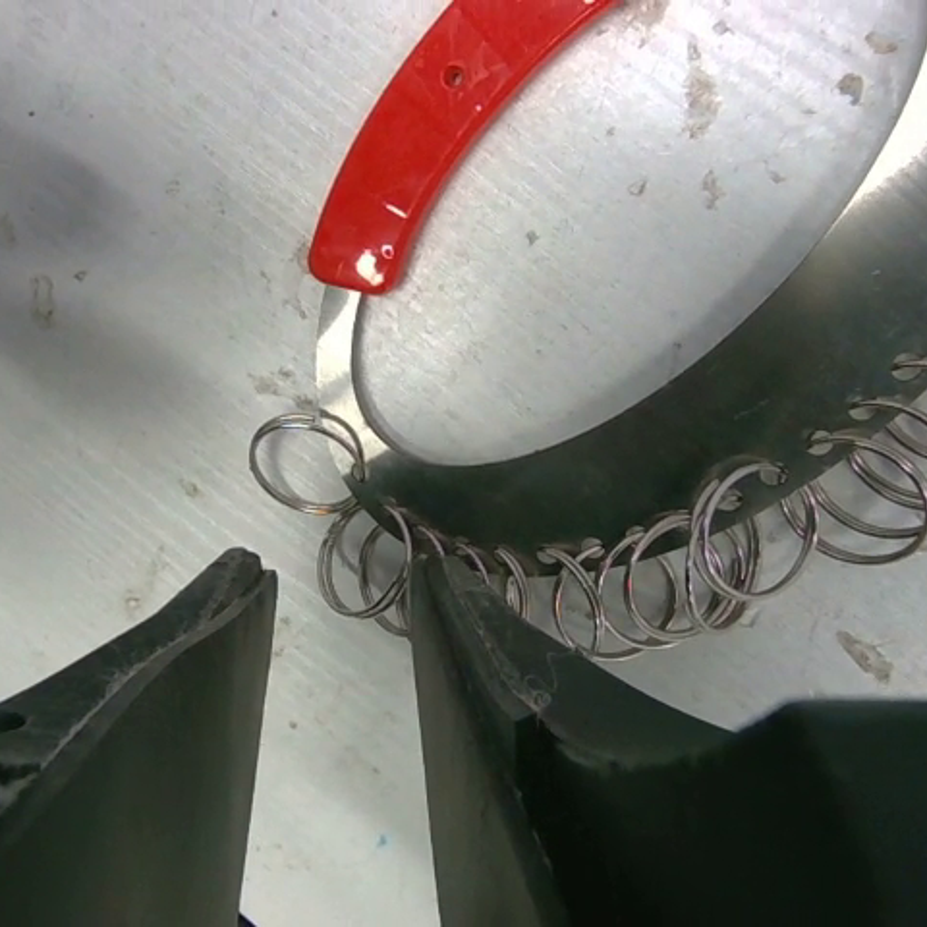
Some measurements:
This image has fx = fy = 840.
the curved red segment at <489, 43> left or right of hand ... right
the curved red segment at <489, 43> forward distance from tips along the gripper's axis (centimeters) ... 5.4
